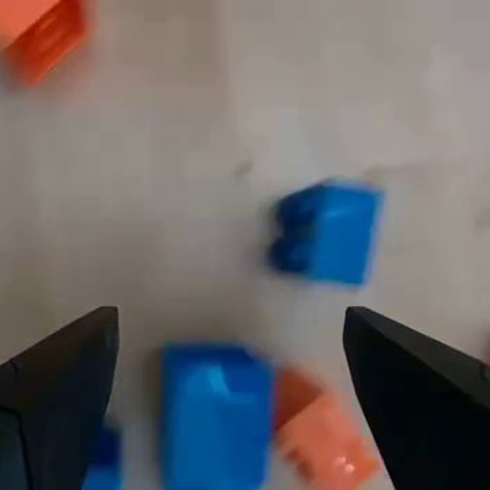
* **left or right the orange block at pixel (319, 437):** right
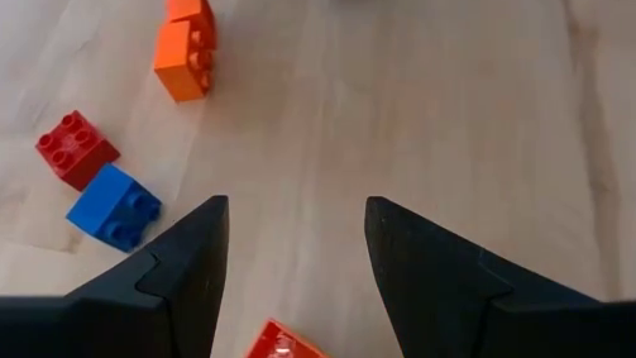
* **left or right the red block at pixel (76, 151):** left
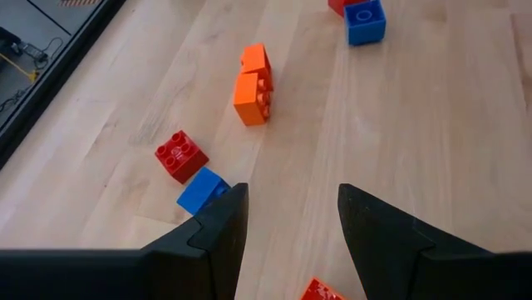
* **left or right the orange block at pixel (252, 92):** left
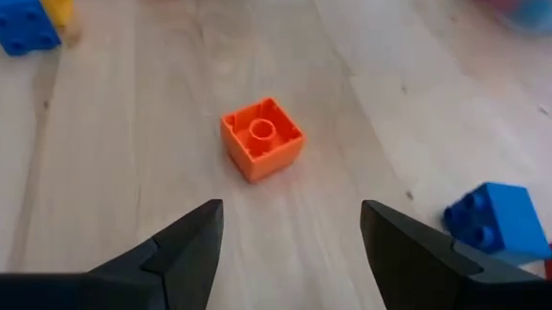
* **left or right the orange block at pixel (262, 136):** left
